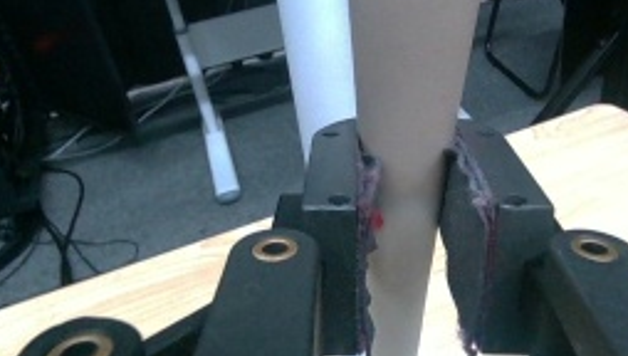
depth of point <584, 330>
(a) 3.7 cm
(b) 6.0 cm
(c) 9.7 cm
(b)

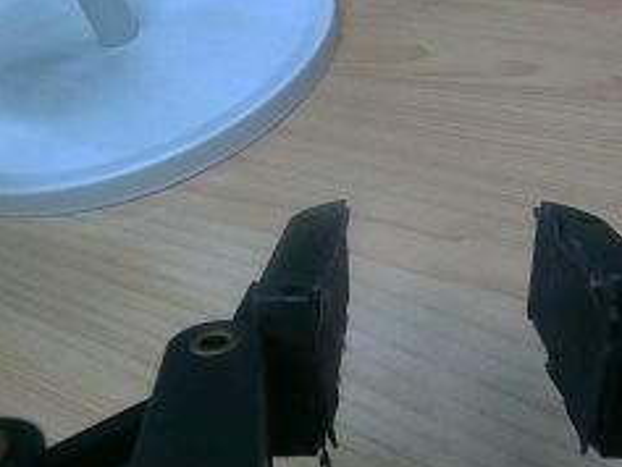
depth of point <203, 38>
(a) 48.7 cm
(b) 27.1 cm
(b)

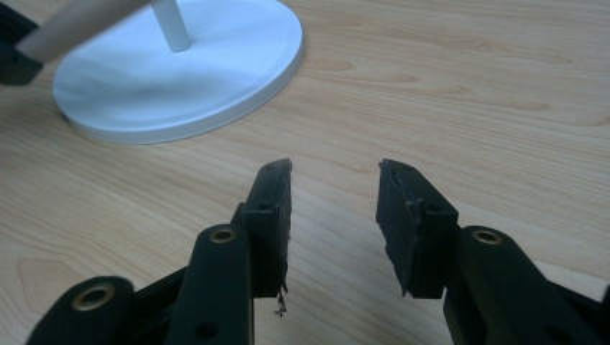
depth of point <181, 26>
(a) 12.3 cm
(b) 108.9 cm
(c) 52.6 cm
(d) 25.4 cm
(d)

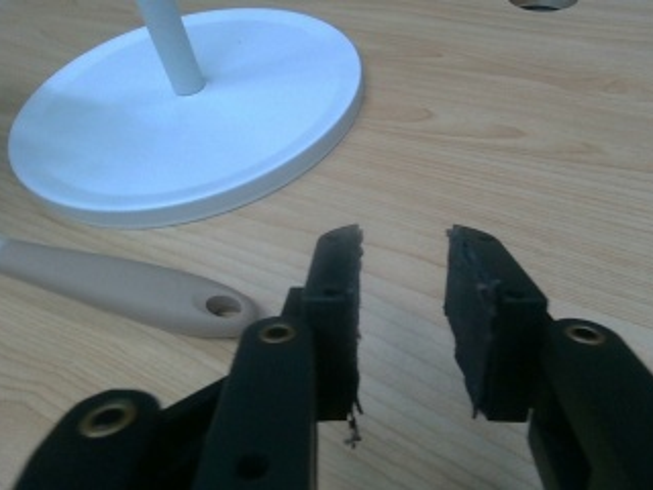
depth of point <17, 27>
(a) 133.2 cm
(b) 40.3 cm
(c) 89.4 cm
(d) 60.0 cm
(b)

